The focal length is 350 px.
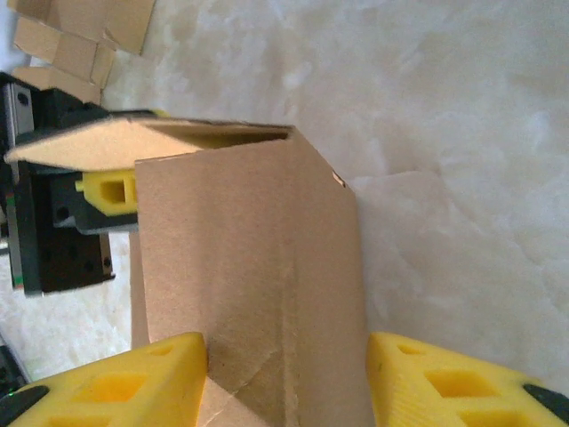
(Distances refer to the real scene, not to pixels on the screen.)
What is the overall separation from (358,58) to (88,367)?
0.23 m

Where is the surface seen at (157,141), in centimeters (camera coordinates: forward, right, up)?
(11.7, -4.3, 2.5)

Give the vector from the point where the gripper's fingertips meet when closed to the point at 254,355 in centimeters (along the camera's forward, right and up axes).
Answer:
(-0.6, -0.8, 0.1)

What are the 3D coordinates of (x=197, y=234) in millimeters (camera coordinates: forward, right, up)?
(95, -24, -5)

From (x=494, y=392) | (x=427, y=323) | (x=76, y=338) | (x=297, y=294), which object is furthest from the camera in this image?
(x=76, y=338)

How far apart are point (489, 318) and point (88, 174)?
8.28 inches

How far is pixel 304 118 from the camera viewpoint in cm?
25.7

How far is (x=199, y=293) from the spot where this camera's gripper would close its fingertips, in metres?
0.03

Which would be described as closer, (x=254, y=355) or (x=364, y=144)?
(x=254, y=355)

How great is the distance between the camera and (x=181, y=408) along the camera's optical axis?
0.07m

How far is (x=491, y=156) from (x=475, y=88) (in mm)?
40

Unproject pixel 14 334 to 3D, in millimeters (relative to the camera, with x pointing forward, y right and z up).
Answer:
(524, -409, -178)

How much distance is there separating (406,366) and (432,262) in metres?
0.15

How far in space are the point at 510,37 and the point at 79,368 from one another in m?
0.24

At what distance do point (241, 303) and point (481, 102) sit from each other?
0.18 m

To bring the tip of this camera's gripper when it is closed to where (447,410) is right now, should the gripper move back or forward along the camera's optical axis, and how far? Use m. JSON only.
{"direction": "back", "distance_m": 0.037}

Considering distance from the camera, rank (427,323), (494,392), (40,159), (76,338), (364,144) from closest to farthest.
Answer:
(494,392) → (40,159) → (427,323) → (364,144) → (76,338)

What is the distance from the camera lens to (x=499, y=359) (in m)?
0.18

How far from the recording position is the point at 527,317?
177 mm

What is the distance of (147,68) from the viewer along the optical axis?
36.8 centimetres

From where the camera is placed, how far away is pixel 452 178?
200 millimetres

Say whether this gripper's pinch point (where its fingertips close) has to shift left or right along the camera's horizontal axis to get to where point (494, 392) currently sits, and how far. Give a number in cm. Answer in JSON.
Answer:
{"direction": "right", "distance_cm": 3.7}

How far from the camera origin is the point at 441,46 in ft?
0.68

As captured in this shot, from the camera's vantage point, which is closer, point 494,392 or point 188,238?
point 494,392

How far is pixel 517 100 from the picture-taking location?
0.18 metres

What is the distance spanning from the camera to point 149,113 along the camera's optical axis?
154 mm

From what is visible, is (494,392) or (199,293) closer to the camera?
(494,392)
